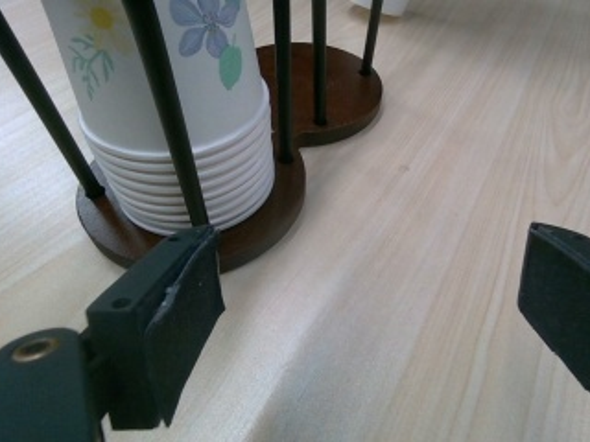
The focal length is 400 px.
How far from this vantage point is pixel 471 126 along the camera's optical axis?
9.65 inches

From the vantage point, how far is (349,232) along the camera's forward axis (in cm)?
19.0

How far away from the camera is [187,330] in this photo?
8.3 centimetres

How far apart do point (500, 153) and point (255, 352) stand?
180 millimetres

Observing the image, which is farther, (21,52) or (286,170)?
(286,170)

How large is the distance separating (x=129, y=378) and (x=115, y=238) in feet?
0.395

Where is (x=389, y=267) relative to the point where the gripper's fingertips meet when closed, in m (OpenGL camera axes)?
(0.023, -0.014, -0.065)

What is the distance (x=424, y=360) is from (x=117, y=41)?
0.148m

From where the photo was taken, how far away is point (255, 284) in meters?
0.173

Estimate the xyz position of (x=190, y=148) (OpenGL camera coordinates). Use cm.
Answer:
(-3.2, 2.3, -12.8)

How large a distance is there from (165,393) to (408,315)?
0.113 meters

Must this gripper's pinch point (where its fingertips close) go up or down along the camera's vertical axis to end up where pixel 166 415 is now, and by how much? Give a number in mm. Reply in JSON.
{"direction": "down", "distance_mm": 27}

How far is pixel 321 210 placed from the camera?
0.200 meters

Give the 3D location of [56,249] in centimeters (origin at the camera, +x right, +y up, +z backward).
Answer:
(-10.5, -1.3, -18.7)

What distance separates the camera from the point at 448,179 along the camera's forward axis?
0.213m

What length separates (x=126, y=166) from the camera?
0.486ft

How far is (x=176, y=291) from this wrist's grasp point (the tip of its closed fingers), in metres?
0.055

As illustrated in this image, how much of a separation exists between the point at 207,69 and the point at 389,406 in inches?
5.09

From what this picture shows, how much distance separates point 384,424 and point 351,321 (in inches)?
1.57

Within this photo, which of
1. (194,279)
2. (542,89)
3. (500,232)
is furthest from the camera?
(542,89)

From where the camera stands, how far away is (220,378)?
5.81 inches

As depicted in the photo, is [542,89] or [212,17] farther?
[542,89]

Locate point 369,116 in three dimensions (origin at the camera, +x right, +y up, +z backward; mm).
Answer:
(45, 63, -239)

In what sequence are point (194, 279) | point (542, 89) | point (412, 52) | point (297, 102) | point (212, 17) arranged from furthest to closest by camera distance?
point (412, 52)
point (542, 89)
point (297, 102)
point (212, 17)
point (194, 279)

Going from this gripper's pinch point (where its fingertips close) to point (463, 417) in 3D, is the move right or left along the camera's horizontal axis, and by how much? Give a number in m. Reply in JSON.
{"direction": "right", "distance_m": 0.039}

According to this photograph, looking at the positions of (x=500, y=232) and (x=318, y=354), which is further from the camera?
(x=500, y=232)

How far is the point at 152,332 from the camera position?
68mm
